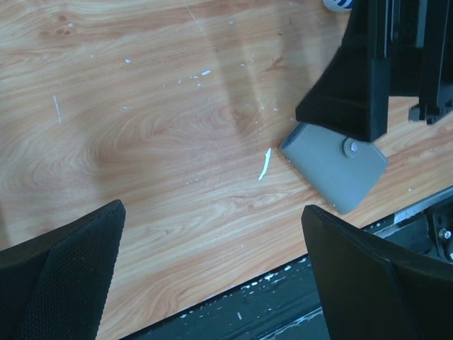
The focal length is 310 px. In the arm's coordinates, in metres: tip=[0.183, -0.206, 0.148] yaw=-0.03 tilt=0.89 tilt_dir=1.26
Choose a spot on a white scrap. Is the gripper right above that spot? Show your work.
White scrap: pixel (265, 164)
Spot straight below the gripper: (167, 187)
Error right in the image ≈ 0.099 m
Error up in the image ≈ 0.022 m
Image right, in the arm's axes = (cos(yaw), sin(yaw)) = (cos(-0.03), sin(-0.03)) = (1.000, -0.030)
Image up, in the arm's axes = (-sin(yaw), cos(yaw)) = (0.030, 1.000)
Move = error right × image right + error up × image up = 0.099 × (1.000, -0.030) + 0.022 × (0.030, 1.000) = (0.100, 0.019) m
New position = tip + move = (0.183, -0.206) + (0.100, 0.019) = (0.283, -0.187) m
Distance to move = √(0.100² + 0.019²) = 0.102 m
Lined up (within 0.02 m)? 0.102 ≥ 0.02, so no
